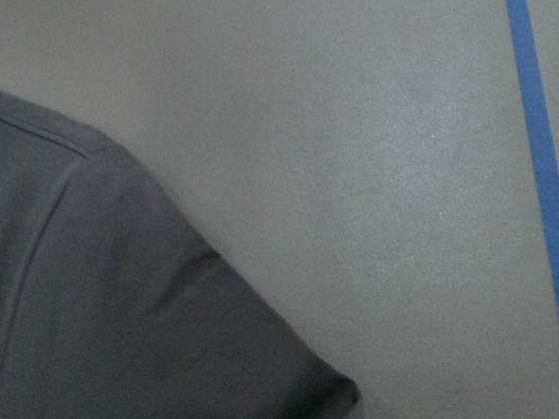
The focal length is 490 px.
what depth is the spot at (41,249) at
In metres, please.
0.220 m.
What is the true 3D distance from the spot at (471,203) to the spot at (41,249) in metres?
0.189 m.
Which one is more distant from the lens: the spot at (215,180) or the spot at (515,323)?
The spot at (215,180).
